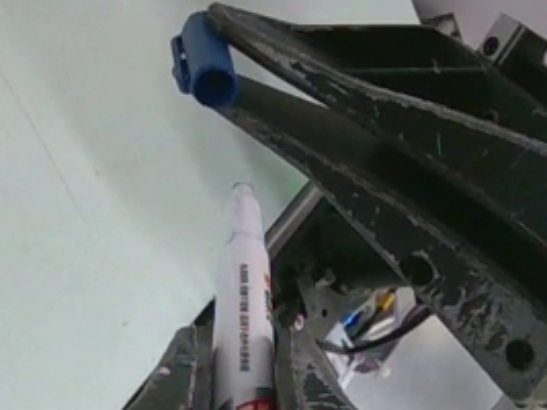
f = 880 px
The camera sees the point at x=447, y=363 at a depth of 76.5 cm.
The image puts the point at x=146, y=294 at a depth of 50.6 cm.
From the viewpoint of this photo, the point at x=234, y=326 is 12.9 cm away.
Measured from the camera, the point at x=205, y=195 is 55.6 cm away.
